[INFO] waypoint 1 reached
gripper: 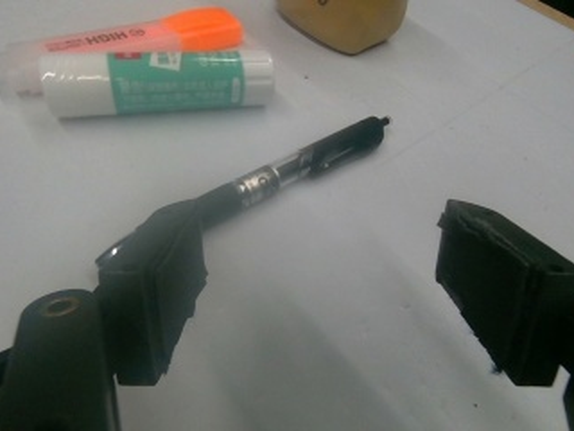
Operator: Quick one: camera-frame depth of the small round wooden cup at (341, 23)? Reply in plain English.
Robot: In camera coordinates, the small round wooden cup at (341, 23) has a depth of 0.226 m.
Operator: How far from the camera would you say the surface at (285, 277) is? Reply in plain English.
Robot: The estimated depth of the surface at (285, 277) from the camera is 0.142 m.
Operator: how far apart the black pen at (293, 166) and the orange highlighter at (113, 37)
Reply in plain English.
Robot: The distance of the black pen at (293, 166) from the orange highlighter at (113, 37) is about 0.112 m.
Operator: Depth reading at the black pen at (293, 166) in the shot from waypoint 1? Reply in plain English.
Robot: The black pen at (293, 166) in the shot from waypoint 1 sits 0.165 m from the camera.
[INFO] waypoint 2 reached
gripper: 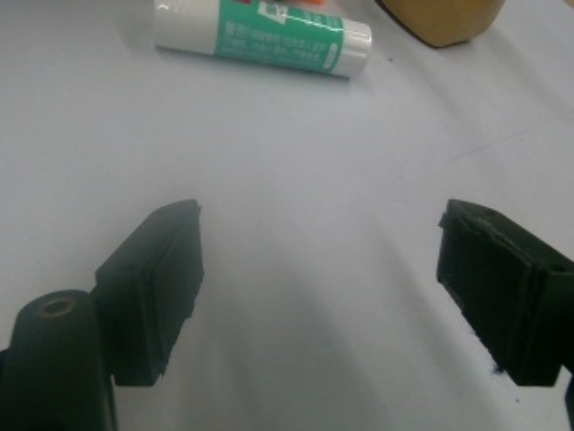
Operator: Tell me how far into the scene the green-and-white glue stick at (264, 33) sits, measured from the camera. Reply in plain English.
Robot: Looking through the camera, the green-and-white glue stick at (264, 33) is about 0.166 m away.
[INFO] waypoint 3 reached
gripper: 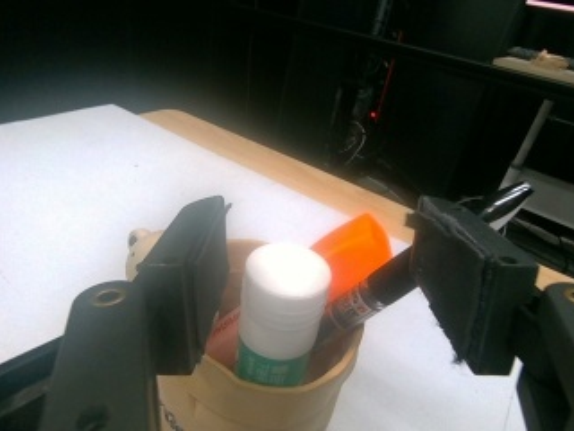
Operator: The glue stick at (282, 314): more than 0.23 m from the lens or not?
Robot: no
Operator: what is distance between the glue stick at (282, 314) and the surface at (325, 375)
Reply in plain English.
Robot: The distance separating the glue stick at (282, 314) and the surface at (325, 375) is roughly 0.028 m.
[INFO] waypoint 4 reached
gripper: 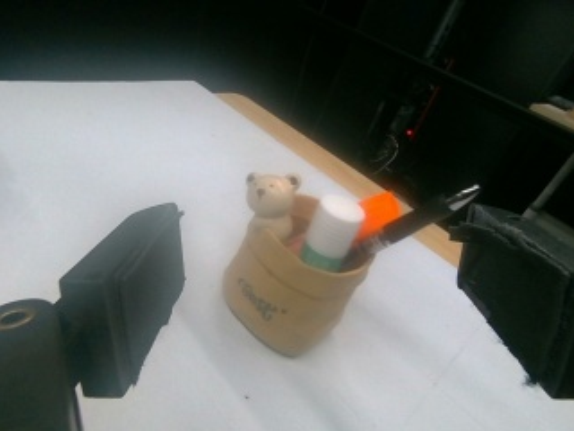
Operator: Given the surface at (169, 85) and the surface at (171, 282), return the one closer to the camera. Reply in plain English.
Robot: Weighing the surface at (169, 85) against the surface at (171, 282) for camera distance, the nearer is the surface at (171, 282).
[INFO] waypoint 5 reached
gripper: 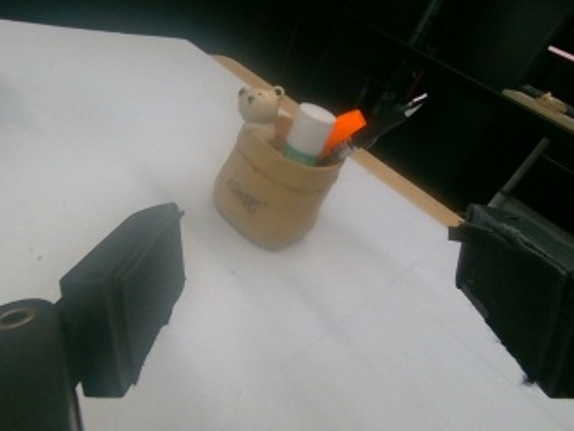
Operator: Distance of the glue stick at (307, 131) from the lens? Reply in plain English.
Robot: The camera sees the glue stick at (307, 131) at a depth of 0.248 m.
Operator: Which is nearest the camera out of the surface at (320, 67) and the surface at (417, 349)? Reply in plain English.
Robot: Of the two, the surface at (320, 67) and the surface at (417, 349), the one nearest the camera is the surface at (417, 349).
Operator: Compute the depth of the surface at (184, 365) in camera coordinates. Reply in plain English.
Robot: The distance between the lens and the surface at (184, 365) is 0.200 m.
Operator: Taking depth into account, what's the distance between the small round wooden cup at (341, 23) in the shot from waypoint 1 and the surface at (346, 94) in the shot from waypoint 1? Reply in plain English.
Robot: The small round wooden cup at (341, 23) in the shot from waypoint 1 and the surface at (346, 94) in the shot from waypoint 1 sit about 0.045 m from each other.
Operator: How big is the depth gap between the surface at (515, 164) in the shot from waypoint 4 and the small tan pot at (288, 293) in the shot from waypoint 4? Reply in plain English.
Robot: The difference in camera distance, the surface at (515, 164) in the shot from waypoint 4 minus the small tan pot at (288, 293) in the shot from waypoint 4, is 1.229 m.
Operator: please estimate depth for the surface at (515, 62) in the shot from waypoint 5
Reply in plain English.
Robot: From the lens, the surface at (515, 62) in the shot from waypoint 5 is about 1.418 m away.
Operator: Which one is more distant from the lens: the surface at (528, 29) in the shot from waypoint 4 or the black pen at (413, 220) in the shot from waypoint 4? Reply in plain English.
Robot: Checking the surface at (528, 29) in the shot from waypoint 4 against the black pen at (413, 220) in the shot from waypoint 4, the farther from the camera turns out to be the surface at (528, 29) in the shot from waypoint 4.
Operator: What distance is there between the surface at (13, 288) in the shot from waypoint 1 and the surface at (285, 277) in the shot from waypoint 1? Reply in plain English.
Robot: The straight-line distance between the surface at (13, 288) in the shot from waypoint 1 and the surface at (285, 277) in the shot from waypoint 1 is 0.089 m.
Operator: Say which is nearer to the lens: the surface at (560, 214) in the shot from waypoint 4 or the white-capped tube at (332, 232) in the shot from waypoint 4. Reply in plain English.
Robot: Between the surface at (560, 214) in the shot from waypoint 4 and the white-capped tube at (332, 232) in the shot from waypoint 4, the one that comes first in depth is the white-capped tube at (332, 232) in the shot from waypoint 4.
